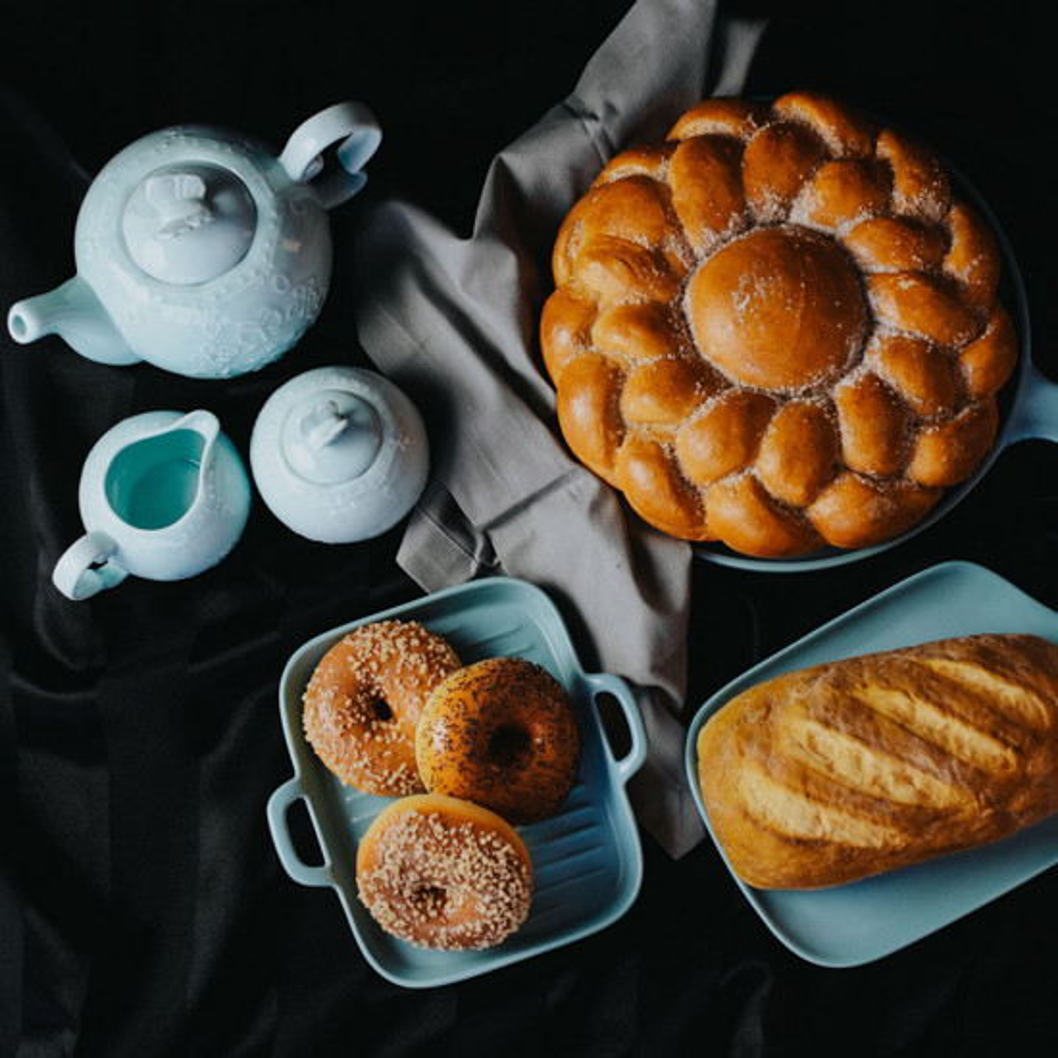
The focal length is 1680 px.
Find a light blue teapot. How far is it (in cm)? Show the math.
Location: (204, 249)
Edges: (20, 341), (377, 141)
Apparent size = √((377 - 20)² + (341 - 141)²) = 409 px
Physical size ≈ 23.3 cm
Depth = focal length · physical size / apparent size = 1680 · 23.3 / 409 = 95.7 cm
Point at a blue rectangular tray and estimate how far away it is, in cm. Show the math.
Location: (556, 843)
Edges: (437, 593), (518, 958)
Apparent size = √((518 - 437)² + (958 - 593)²) = 374 px
Physical size ≈ 23.9 cm
Depth = focal length · physical size / apparent size = 1680 · 23.9 / 374 = 107.4 cm
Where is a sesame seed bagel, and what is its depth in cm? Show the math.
Location: (376, 705)
Edges: (349, 785), (403, 622)
Apparent size = √((403 - 349)² + (785 - 622)²) = 172 px
Physical size ≈ 10.6 cm
Depth = focal length · physical size / apparent size = 1680 · 10.6 / 172 = 103.5 cm
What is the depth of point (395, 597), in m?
1.102
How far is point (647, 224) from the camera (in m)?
0.985
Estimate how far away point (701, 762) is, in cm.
103.2
